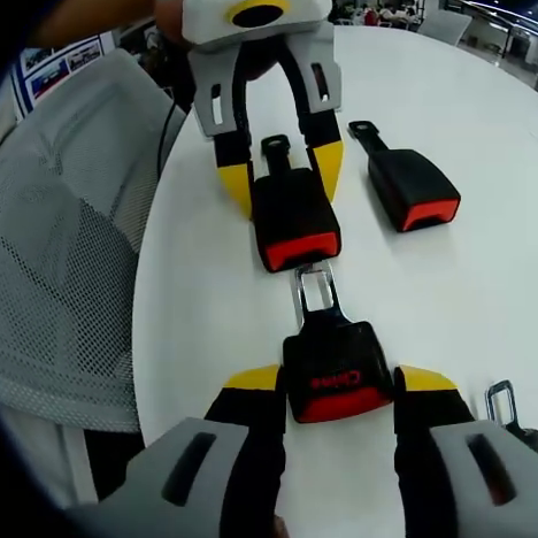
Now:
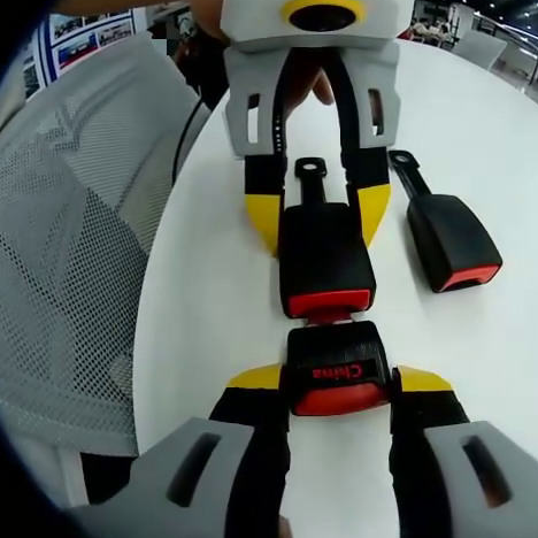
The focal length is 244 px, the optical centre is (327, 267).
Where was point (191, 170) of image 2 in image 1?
[173, 162]
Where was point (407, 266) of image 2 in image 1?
[372, 215]
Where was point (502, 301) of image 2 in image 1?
[472, 240]
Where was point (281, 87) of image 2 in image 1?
[237, 76]
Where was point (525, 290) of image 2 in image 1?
[496, 229]
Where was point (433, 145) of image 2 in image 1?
[392, 112]
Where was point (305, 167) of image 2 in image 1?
[270, 144]
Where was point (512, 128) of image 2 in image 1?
[474, 91]
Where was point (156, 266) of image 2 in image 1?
[149, 248]
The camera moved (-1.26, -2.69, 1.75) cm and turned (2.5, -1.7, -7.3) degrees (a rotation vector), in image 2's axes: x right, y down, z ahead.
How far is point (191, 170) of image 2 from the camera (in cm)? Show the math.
In image 1: (173, 162)
Lens distortion: too large to triangulate
Estimated depth: about 21.9 cm
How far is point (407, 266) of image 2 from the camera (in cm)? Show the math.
In image 1: (372, 215)
Lens distortion: small
With the camera's turn undone = (372, 215) rotated by (-2.5, 1.7, 7.3) degrees = (385, 232)
Parallax in y = 232 - 266 = -34 px
Pixels from centre = 232 - 267 = -35 px
Depth = (focal length * move down - pixels from centre * move ahead) / parallax = (244 * (-2.69) - (-35) * 1.75) / (-34) = (-656.36 - (-61.25)) / (-34) = -595.11 / (-34) = 17.5 cm
